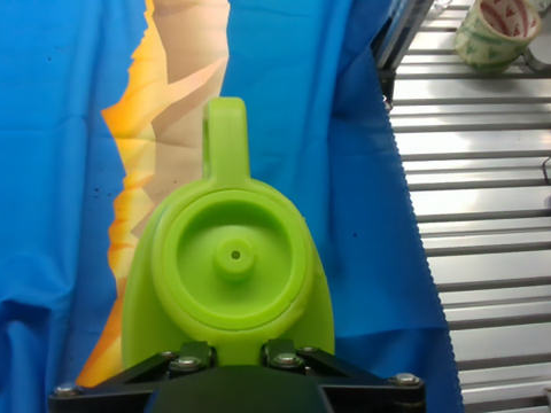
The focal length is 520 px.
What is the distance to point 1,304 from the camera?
0.439 metres

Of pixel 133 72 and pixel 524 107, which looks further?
pixel 524 107

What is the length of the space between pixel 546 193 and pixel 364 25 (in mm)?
295

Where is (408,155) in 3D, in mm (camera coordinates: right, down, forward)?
(157, -61, 623)

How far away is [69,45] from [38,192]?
19.9cm

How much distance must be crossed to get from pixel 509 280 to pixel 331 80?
295 millimetres

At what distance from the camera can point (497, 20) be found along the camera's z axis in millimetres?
689

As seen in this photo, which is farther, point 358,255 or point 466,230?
point 466,230

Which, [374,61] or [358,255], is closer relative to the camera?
[358,255]

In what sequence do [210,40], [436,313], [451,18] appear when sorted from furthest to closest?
[451,18] → [210,40] → [436,313]

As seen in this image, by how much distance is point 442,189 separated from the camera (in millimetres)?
611

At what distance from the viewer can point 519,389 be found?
20.76 inches

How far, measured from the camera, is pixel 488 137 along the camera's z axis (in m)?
0.654

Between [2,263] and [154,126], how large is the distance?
8.40 inches

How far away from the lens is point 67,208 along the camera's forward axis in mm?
509

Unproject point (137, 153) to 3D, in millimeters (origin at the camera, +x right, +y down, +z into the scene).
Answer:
(-153, -59, 566)

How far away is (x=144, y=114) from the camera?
0.587m

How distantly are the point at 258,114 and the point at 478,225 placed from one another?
0.280 meters

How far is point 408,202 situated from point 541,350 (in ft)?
0.654

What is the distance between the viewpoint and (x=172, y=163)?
1.863ft

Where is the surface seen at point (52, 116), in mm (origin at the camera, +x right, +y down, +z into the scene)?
(-250, -101, 569)

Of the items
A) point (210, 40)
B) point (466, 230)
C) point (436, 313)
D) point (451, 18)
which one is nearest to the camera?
point (436, 313)

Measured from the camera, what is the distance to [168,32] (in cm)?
64.5
